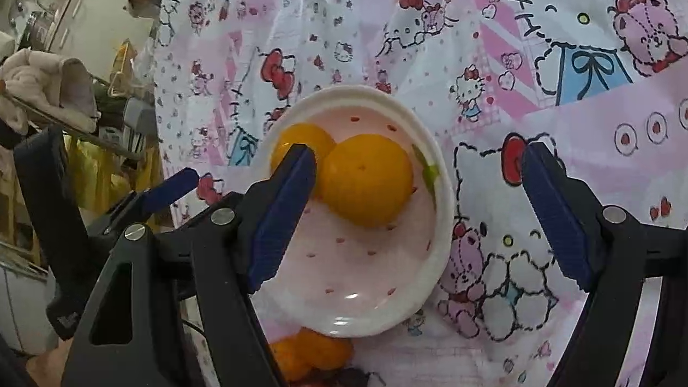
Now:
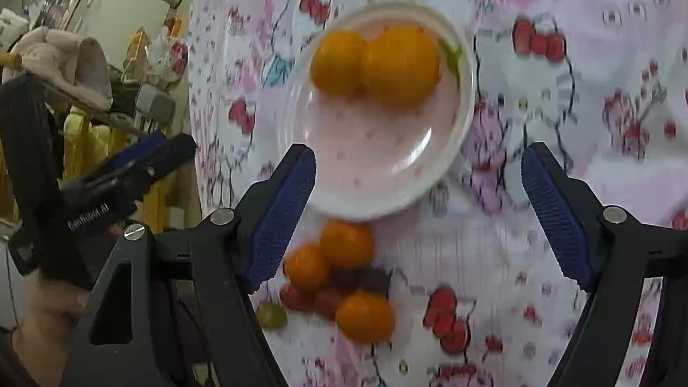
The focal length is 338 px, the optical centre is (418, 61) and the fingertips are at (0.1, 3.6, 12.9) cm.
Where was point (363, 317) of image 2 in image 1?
out of view
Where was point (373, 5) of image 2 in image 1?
[337, 90]
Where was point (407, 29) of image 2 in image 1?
[374, 131]
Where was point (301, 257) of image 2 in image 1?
[282, 349]
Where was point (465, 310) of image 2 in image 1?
out of view
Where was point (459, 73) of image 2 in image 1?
[435, 194]
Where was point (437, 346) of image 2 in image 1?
out of view
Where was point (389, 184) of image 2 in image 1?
[361, 302]
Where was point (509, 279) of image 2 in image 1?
out of view
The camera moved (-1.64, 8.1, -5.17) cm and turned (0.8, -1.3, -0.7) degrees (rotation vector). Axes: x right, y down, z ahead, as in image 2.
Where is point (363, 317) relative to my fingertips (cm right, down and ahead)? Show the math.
Match in image 1: out of view, so can't triangulate
Estimated depth ≈ 18.3 cm
Right of the camera ≈ -3.9 cm
Down from the camera ≈ 17.9 cm
Offset = (right, down, depth) - fingertips = (-3.9, 17.9, 18.3) - (0.1, 3.6, 12.9) = (-4.0, 14.3, 5.4) cm
Between the fingers? no
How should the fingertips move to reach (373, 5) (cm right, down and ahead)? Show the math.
Match in image 1: (337, 90)
Lens distortion: small
Without the rotation = (337, 90) rotated by (-0.8, 1.3, 0.7) degrees = (345, 94)
Shift in y = 94 - 5 = 89 px
Pixels from centre = 94 - 61 = 33 px
Depth = (focal length * move down - pixels from centre * move ahead) / shift = (338 * 8.1 - 33 * (-5.17)) / 89 = (2737.8 - (-170.61)) / 89 = 2908.41 / 89 = 32.7 cm
Right of the camera ≈ -4.5 cm
Down from the camera ≈ -5.5 cm
Offset = (right, down, depth) - fingertips = (-4.5, -5.5, 32.7) - (0.1, 3.6, 12.9) = (-4.6, -9.1, 19.8) cm
Between the fingers? no
